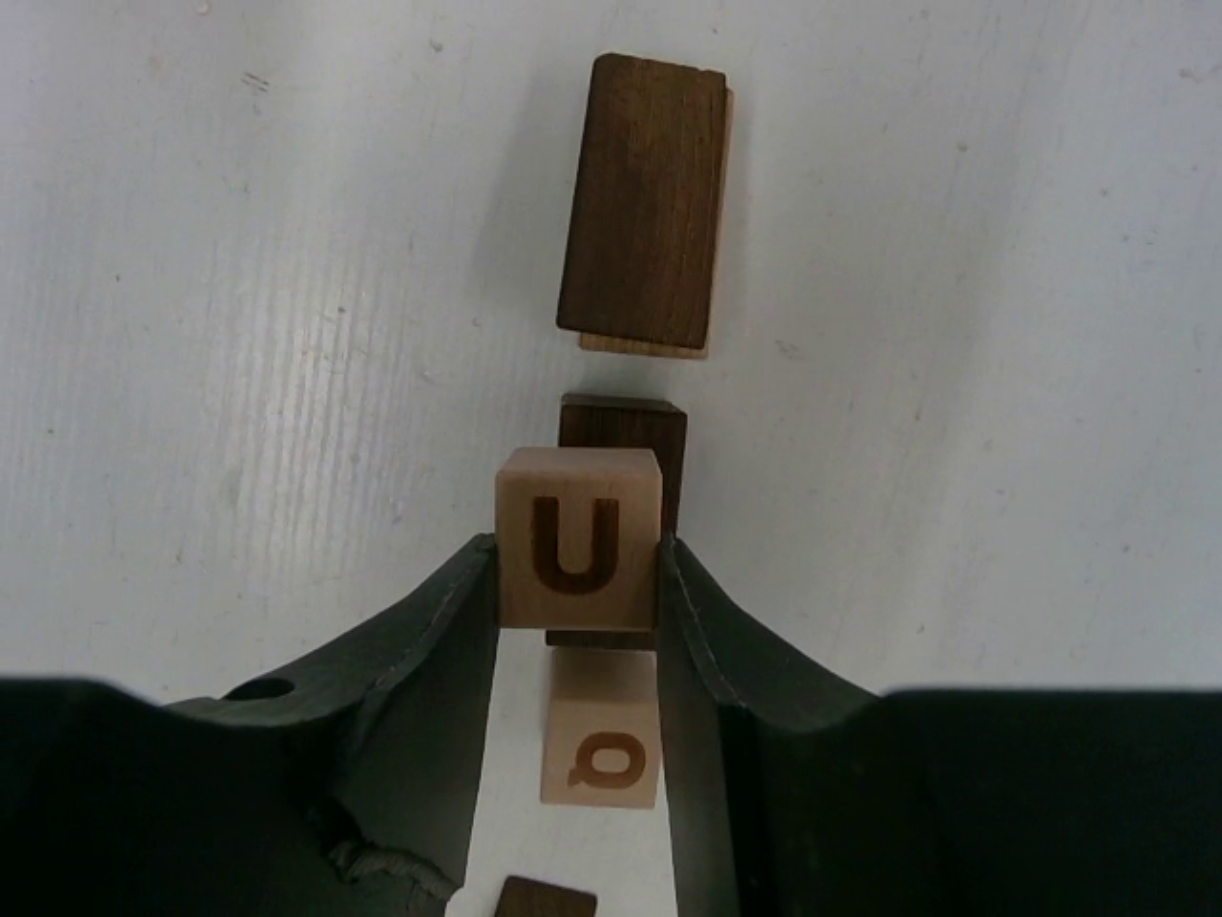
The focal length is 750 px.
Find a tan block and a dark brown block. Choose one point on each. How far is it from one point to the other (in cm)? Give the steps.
Tan block: at (579, 511), depth ≈ 13.4 cm
Dark brown block: at (646, 195), depth ≈ 15.2 cm
Difference in the image plane ≈ 6.4 cm
Depth difference = 15.2 - 13.4 = 1.8 cm
Total distance = √(difference in the image plane² + depth difference²) = √(6.4² + 1.8²) = 6.6 cm
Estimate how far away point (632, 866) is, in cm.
23.0
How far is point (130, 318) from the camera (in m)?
0.19
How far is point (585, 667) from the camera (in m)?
0.20
